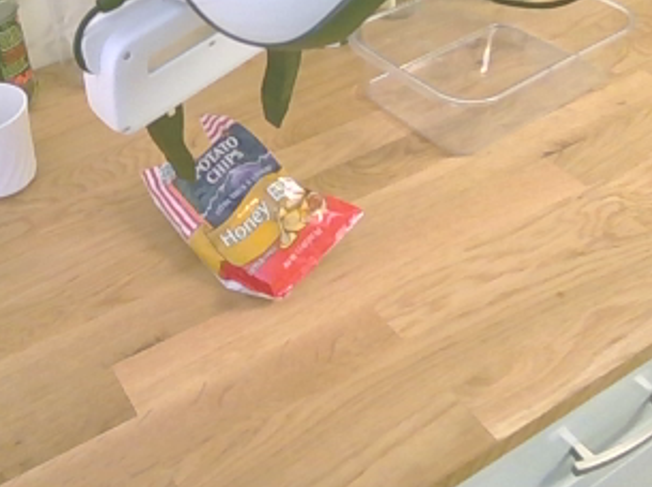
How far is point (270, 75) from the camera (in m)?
0.629
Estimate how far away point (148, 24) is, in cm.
48.9
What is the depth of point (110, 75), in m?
0.492
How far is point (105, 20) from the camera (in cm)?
48.3
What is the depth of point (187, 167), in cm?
60.5
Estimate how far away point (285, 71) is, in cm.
62.0
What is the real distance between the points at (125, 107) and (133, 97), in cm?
0.8
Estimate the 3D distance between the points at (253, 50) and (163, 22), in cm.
9.1
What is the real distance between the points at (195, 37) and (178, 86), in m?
0.034
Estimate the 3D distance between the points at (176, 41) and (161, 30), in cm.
2.1
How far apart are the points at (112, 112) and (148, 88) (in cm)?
2.7
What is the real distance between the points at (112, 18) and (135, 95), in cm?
5.2
